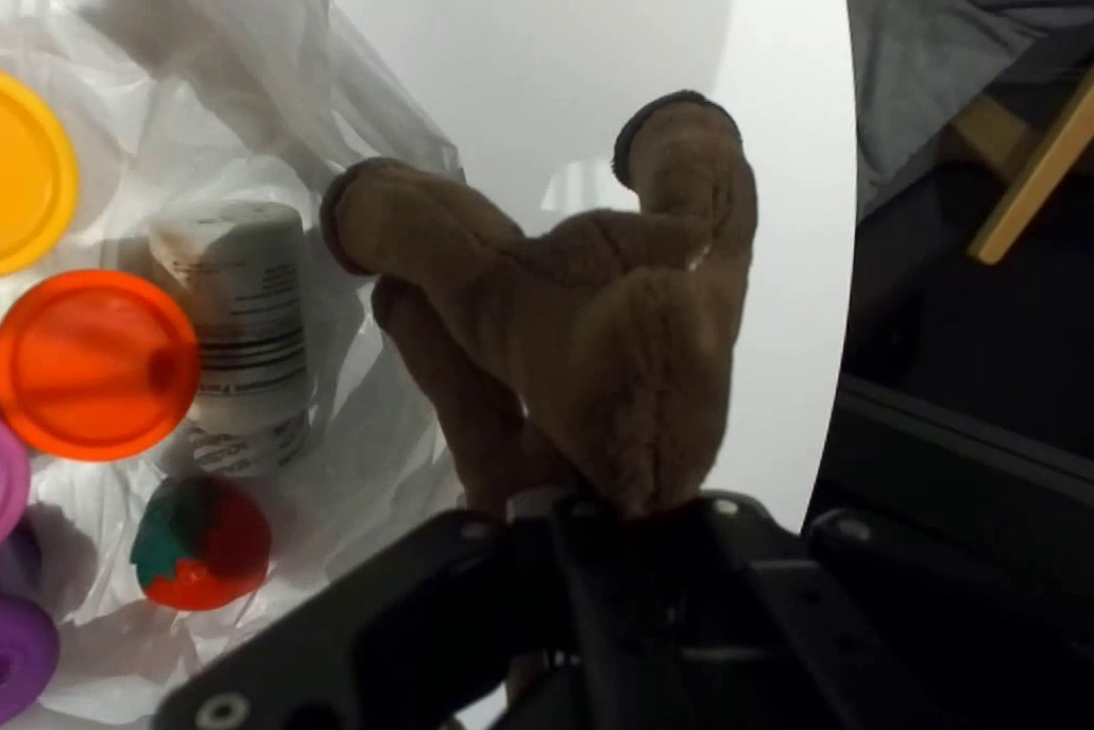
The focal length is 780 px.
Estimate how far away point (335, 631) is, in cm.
9.7
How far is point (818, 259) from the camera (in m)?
0.48
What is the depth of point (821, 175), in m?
0.45
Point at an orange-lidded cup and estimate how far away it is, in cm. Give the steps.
Position in the image: (96, 363)
Opposite edges: (93, 270), (93, 460)
Span in pixels = 460 - 270 = 190 px
Real span ≈ 5.1 cm
Distance = focal length * real span / span in pixels = 780 * 5.1 / 190 = 20.9 cm
